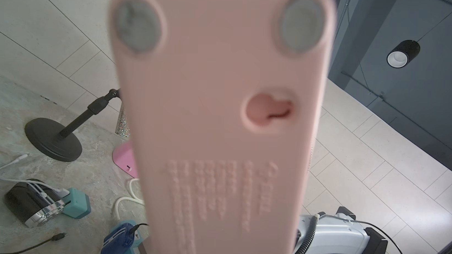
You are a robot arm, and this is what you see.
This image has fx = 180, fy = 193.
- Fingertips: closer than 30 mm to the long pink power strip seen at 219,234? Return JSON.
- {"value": false}
